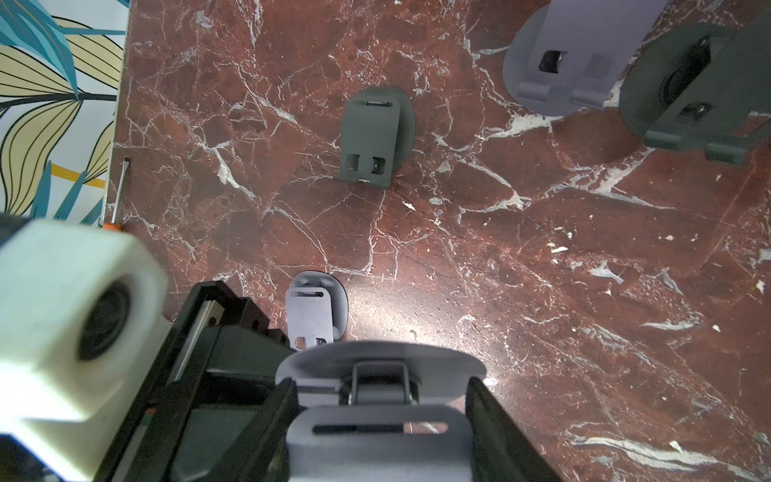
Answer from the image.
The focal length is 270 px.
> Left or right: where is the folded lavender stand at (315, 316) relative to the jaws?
left
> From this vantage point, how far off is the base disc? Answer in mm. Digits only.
94
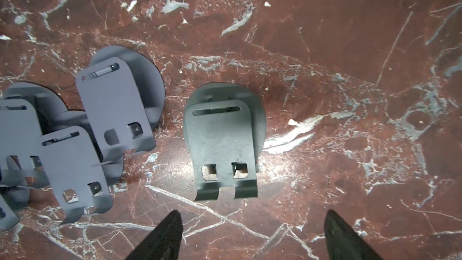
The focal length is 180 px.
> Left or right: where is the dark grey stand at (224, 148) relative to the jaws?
left
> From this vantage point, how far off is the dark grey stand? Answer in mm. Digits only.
164
